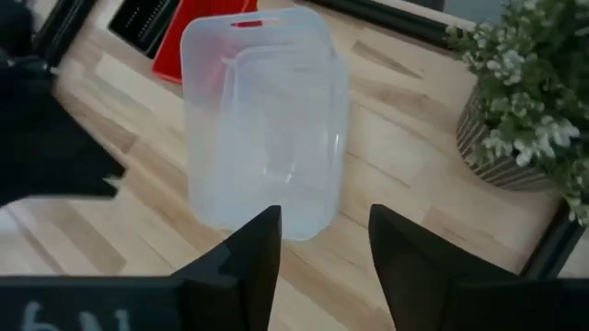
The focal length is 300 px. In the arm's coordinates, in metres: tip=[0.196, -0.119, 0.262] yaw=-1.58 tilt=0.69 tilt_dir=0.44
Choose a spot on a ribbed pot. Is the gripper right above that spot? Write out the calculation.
Ribbed pot: at (512, 177)
Going straight down, the gripper lands at: (382, 236)
Gap right in the picture: about 0.125 m
Gap up in the picture: about 0.051 m
Picture right, in the arm's axes = (cos(yaw), sin(yaw)) = (cos(-1.58), sin(-1.58)) = (-0.009, -1.000)
Picture up, in the arm's axes = (-sin(yaw), cos(yaw)) = (1.000, -0.009)
Move = gap right * picture right + gap up * picture up = 0.125 * (-0.009, -1.000) + 0.051 * (1.000, -0.009) = (0.050, -0.125) m
Goal = tip + move = (0.196, -0.119) + (0.050, -0.125) = (0.246, -0.244) m
Length of the move = sqrt(0.050^2 + (-0.125)^2) = 0.135 m
Lined up (within 0.02 m)? 0.135 >= 0.02, so no
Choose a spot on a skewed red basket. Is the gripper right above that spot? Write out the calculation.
Skewed red basket: at (168, 50)
Going straight down, the gripper lands at: (382, 236)
Gap right in the picture: about -0.283 m
Gap up in the picture: about 0.269 m
Picture right, in the arm's axes = (cos(yaw), sin(yaw)) = (cos(-1.58), sin(-1.58)) = (-0.009, -1.000)
Picture up, in the arm's axes = (-sin(yaw), cos(yaw)) = (1.000, -0.009)
Move = gap right * picture right + gap up * picture up = -0.283 * (-0.009, -1.000) + 0.269 * (1.000, -0.009) = (0.272, 0.281) m
Goal = tip + move = (0.196, -0.119) + (0.272, 0.281) = (0.468, 0.162) m
Length of the move = sqrt(0.272^2 + 0.281^2) = 0.391 m
Lined up (within 0.02 m)? 0.391 >= 0.02, so no
